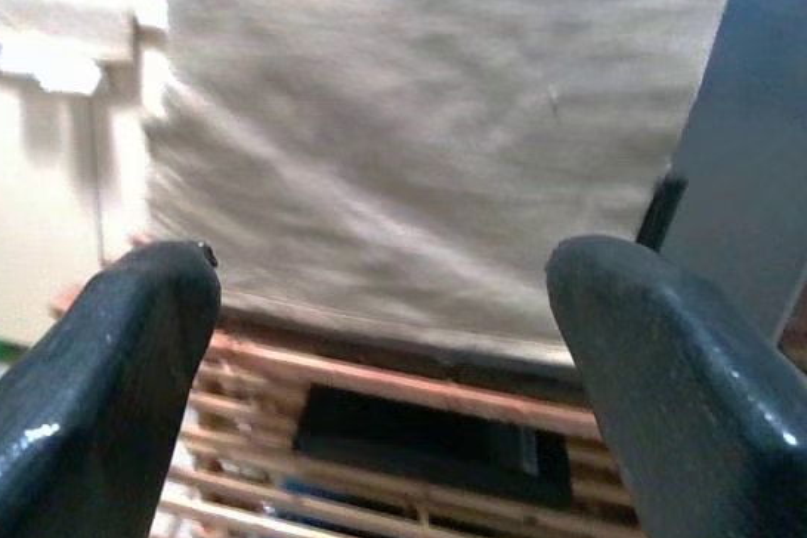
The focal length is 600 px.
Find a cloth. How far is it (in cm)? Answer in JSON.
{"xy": [451, 67], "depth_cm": 29.2}
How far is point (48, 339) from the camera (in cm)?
6.6
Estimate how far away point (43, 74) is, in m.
0.863
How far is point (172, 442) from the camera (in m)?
0.084
